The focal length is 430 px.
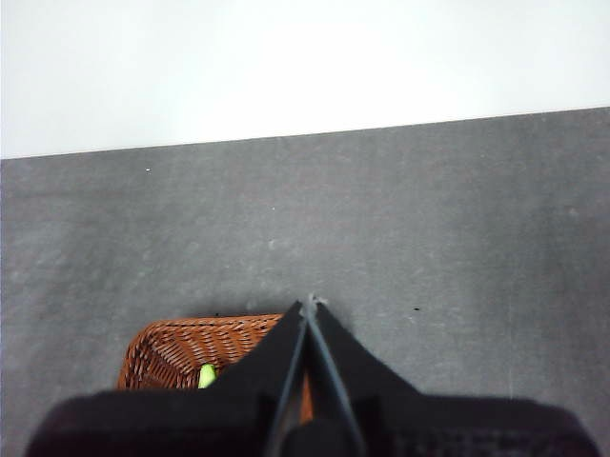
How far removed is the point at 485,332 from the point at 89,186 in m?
0.57

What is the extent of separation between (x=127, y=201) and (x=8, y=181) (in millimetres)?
223

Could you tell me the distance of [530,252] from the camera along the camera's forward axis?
1.561 ft

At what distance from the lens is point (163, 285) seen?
52.0 cm

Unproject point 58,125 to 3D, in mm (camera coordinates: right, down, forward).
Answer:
(-375, -151, 638)

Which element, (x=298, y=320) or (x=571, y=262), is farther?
(x=571, y=262)

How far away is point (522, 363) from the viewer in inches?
16.24

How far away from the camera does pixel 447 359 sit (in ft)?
1.39

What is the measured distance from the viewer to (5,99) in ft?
1.97

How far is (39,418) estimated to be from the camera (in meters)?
0.45

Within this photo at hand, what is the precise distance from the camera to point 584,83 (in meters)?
0.54

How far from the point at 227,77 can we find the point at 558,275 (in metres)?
0.46

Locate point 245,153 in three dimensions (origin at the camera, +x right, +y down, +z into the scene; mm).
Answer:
(-99, -108, 630)

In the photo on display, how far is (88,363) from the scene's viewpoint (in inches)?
18.78

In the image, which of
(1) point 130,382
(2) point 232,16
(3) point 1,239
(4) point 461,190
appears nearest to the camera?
(1) point 130,382

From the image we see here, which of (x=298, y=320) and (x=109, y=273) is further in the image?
(x=109, y=273)

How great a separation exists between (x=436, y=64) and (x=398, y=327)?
1.052ft
